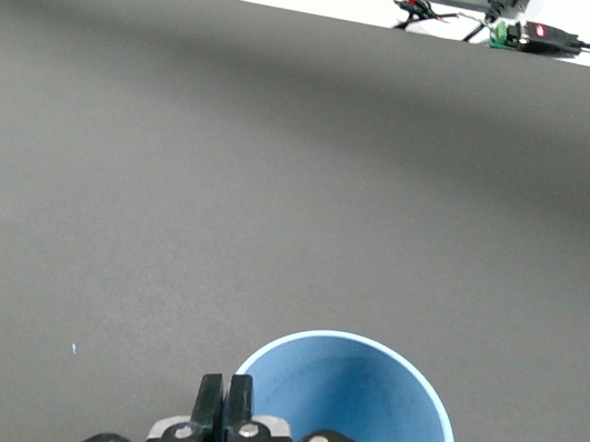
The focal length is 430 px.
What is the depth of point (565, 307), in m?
0.309
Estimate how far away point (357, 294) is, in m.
0.332
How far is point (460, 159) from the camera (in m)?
0.388
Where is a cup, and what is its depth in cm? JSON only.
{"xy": [342, 382], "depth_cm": 18.1}
